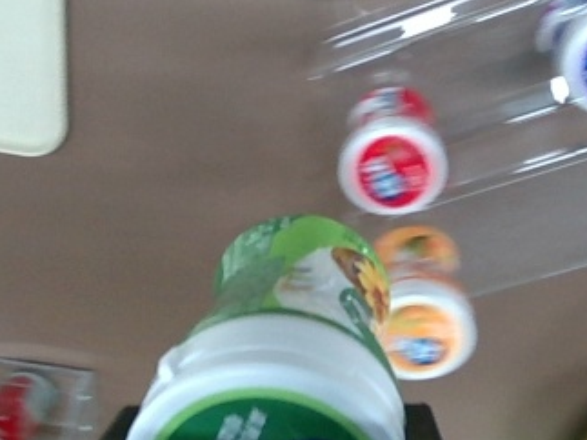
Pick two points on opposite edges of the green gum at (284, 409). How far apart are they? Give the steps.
Real size: about 5.0 cm
Opposite edges: (135, 421), (401, 401)
Size in pixels = sqrt((401 - 135)^2 + (421 - 401)^2) = 267 px
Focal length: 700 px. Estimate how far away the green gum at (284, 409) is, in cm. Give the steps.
Depth = focal length * real size / size in pixels = 700 * 5.0 / 267 = 13.1 cm
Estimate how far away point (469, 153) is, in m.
0.558
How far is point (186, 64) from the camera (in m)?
0.551
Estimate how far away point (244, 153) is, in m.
0.578
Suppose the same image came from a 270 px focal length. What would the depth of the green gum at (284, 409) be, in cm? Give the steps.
Depth = focal length * real size / size in pixels = 270 * 5.0 / 267 = 5.1 cm
